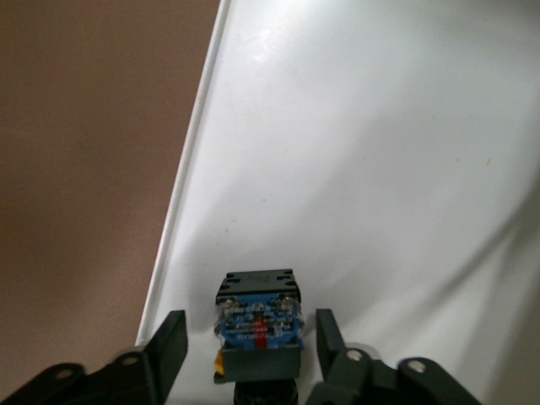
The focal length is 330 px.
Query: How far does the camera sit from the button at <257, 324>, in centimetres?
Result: 13.5 centimetres.
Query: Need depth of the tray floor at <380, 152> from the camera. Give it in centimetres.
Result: 15.5 centimetres.
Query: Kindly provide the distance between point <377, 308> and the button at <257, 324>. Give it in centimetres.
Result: 6.7 centimetres.
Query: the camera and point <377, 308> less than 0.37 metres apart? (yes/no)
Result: Yes.
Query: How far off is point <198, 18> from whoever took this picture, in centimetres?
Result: 21.4 centimetres.
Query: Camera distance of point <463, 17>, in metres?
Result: 0.145 metres.
